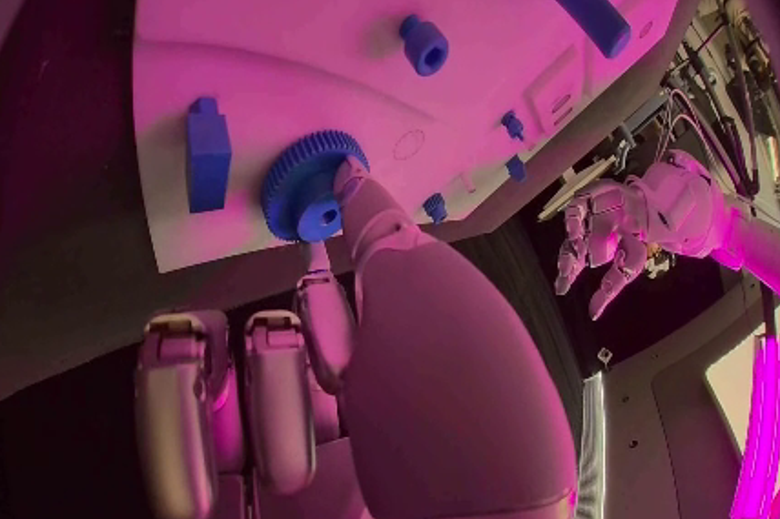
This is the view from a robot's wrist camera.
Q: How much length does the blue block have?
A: I'd guess 0.033 m.
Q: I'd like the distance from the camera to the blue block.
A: Somewhere near 0.059 m.
